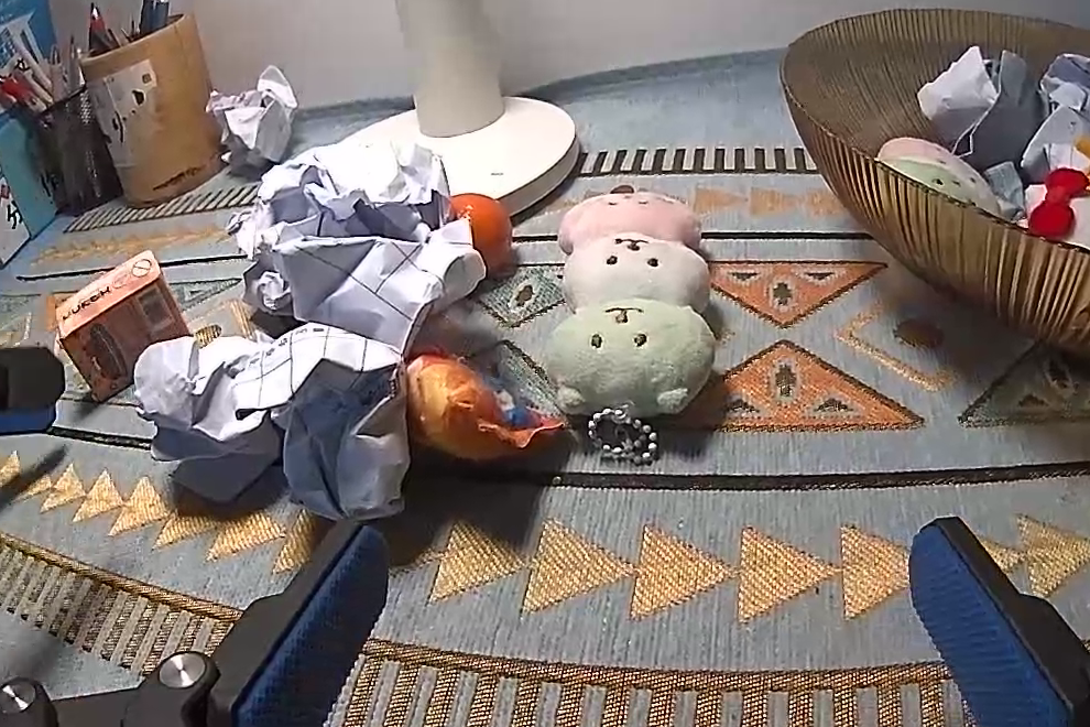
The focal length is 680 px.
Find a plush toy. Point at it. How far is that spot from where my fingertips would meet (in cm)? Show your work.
Where the fingertips would meet: at (650, 525), depth ≈ 12.9 cm
Plush toy: at (633, 354), depth ≈ 19.1 cm
Ahead = object depth - fingertip depth = 19.1 - 12.9 = 6.2 cm
Right of the fingertips ≈ -0.4 cm
Down from the fingertips ≈ -3.2 cm
Total distance = sqrt(ahead^2 + right^2 + down^2) = sqrt(6.2^2 + (-0.4)^2 + (-3.2)^2) = 7.0 cm
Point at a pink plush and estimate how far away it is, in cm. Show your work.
Position in the image: (651, 215)
Edge pixels: (562, 222), (695, 216)
Size in pixels = sqrt((695 - 562)^2 + (222 - 216)^2) = 133 px
Physical size ≈ 5.1 cm
Depth = focal length * physical size / size in pixels = 680 * 5.1 / 133 = 26.1 cm
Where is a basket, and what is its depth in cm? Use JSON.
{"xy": [853, 75], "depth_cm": 30.7}
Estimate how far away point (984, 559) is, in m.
0.090
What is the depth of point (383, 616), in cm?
16.1
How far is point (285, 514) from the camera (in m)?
0.188
